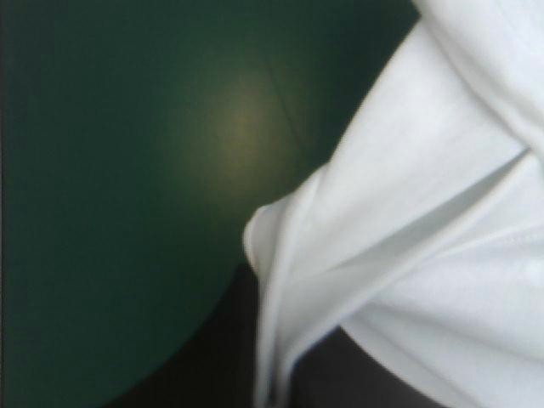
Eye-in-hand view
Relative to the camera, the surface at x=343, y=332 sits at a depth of 8.2 cm.
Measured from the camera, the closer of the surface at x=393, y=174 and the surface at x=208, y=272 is the surface at x=393, y=174.
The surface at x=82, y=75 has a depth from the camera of 20.2 cm.
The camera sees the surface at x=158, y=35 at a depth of 18.5 cm.
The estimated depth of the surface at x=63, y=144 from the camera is 21.4 cm.
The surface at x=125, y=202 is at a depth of 20.9 cm.
